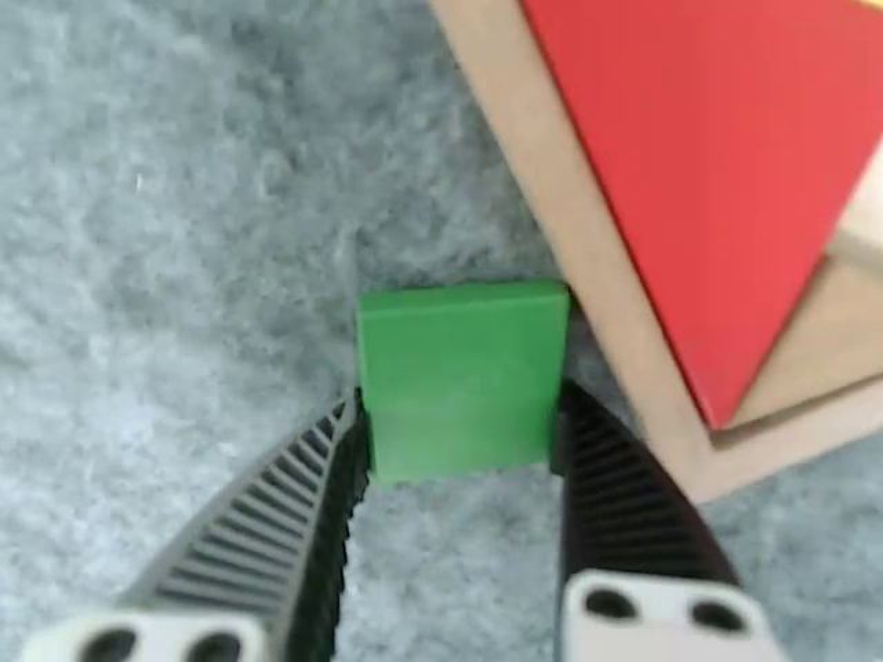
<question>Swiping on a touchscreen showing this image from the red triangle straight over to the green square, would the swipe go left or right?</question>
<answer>left</answer>
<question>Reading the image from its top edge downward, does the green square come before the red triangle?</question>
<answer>no</answer>
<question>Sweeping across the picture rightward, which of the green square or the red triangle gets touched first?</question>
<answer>the green square</answer>
